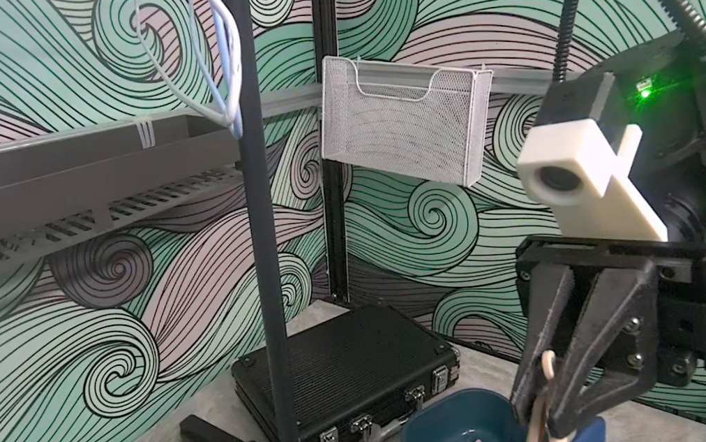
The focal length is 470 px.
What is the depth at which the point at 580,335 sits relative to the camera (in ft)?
0.69

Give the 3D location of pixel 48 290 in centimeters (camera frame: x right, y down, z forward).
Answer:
(-36.6, 8.2, 57.2)

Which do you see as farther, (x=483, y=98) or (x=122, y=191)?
(x=483, y=98)

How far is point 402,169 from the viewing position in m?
0.79

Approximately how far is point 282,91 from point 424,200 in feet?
1.02

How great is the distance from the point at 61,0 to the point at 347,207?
0.58 m

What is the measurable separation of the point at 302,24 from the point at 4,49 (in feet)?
1.54

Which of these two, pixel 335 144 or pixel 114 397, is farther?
pixel 335 144

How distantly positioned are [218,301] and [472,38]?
0.57 metres

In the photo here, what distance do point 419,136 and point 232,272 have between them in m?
0.38

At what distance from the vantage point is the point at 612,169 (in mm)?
208

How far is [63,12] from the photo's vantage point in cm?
56.0

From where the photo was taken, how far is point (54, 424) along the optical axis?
58.7cm

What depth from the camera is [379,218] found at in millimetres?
973

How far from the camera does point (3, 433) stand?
539mm

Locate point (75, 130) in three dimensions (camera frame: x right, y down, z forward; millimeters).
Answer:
(-316, -92, 566)

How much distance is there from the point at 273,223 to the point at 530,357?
273mm

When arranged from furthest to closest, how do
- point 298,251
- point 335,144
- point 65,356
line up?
point 298,251 → point 335,144 → point 65,356

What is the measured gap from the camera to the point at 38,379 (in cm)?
56.9

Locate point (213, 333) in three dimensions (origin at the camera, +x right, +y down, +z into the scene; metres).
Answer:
(-0.237, 0.183, 0.790)

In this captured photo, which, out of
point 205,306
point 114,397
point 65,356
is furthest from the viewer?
point 205,306

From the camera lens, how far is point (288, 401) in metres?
0.50

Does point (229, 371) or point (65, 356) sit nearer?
point (65, 356)
